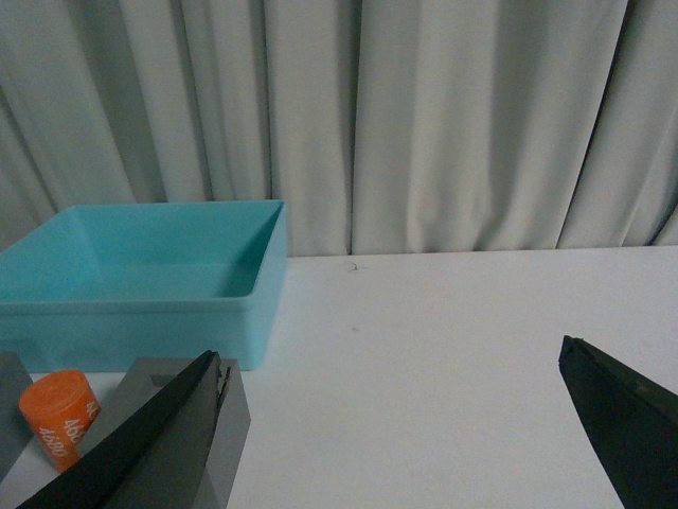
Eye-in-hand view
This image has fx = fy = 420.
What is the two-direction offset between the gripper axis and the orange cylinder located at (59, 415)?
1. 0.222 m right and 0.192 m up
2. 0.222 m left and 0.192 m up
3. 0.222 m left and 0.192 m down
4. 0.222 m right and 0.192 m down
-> 3.
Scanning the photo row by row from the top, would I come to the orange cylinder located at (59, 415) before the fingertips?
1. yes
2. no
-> 2.
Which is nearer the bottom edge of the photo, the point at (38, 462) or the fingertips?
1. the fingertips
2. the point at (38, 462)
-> 2.
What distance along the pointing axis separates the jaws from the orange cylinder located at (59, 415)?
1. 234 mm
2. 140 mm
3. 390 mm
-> 2.
